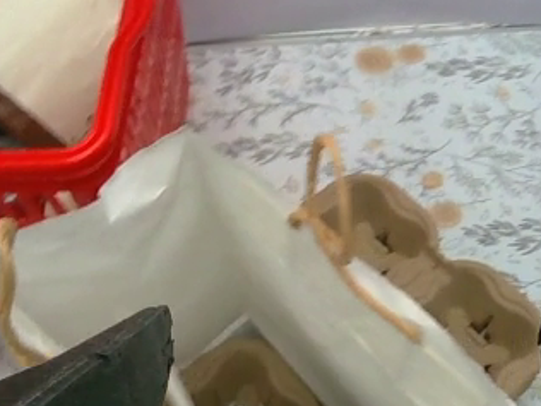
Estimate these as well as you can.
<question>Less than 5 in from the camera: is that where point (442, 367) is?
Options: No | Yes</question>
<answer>No</answer>
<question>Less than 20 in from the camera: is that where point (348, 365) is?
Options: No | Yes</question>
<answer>Yes</answer>
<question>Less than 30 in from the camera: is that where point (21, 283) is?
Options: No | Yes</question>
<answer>Yes</answer>
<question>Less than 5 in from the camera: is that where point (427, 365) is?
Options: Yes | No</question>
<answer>No</answer>
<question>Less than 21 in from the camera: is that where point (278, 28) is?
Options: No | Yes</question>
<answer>No</answer>
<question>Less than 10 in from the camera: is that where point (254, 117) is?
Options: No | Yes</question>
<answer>No</answer>
